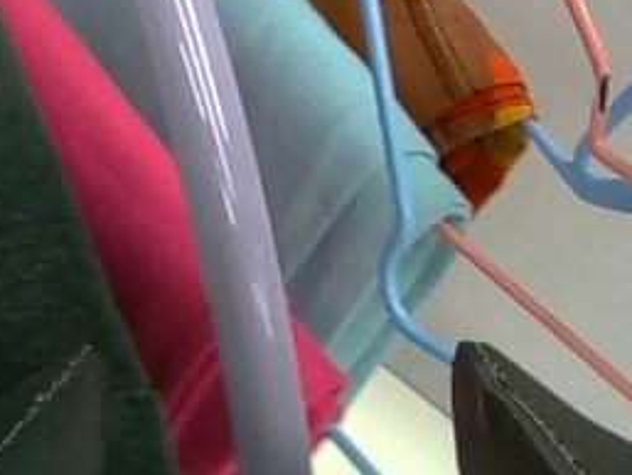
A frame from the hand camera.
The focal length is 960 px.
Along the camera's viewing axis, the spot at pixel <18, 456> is 100 millimetres out.
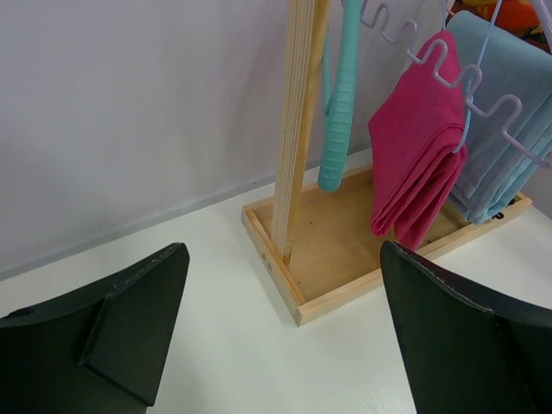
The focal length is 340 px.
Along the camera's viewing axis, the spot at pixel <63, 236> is 595 millimetres out.
